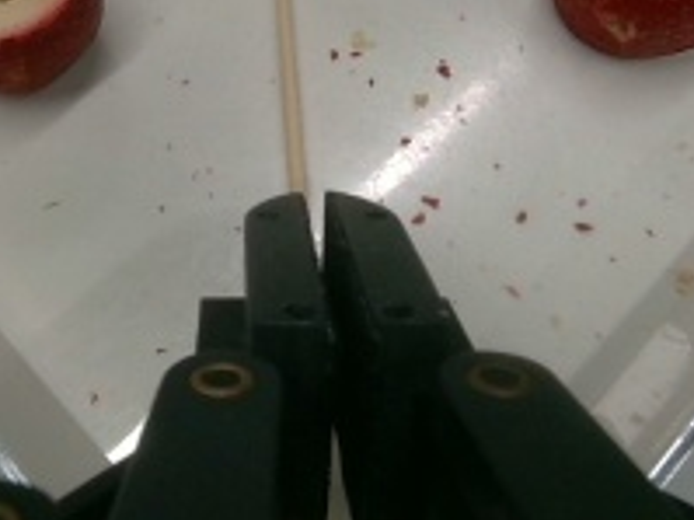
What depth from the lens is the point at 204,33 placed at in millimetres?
129

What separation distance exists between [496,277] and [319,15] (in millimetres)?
54

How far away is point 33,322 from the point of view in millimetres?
109

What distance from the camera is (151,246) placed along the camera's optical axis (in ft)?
0.377

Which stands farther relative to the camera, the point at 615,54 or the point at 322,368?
the point at 615,54

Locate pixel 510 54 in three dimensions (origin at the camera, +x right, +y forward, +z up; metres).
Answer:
(0.027, 0.133, 0.035)

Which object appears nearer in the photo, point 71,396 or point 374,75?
point 71,396

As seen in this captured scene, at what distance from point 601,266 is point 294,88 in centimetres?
5.6

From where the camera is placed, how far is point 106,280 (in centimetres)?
11.2

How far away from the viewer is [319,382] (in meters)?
0.077

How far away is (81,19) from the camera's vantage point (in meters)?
0.112

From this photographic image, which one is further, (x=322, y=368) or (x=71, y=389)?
(x=71, y=389)

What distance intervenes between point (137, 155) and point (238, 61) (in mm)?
24

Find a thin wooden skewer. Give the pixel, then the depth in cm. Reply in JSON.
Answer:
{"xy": [287, 61], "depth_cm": 12.8}

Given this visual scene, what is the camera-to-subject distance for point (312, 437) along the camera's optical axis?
0.257 ft

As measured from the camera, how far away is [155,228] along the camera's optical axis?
11.6 cm

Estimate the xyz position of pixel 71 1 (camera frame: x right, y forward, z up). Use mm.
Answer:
(-42, 108, 39)

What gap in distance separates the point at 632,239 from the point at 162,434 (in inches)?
3.40
